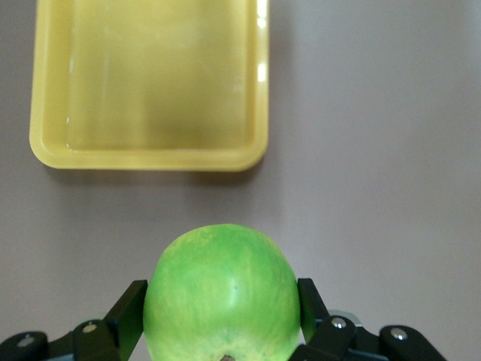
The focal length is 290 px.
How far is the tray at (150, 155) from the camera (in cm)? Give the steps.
Real size ~ 26.2 cm
Edges: (32, 86), (268, 86)
Size in the image = 268 - 32 = 236 px
Distance = focal length * real size / size in the image = 290 * 26.2 / 236 = 32.2 cm
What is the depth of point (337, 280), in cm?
32.1
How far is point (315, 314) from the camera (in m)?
0.117
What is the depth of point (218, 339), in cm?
11.7
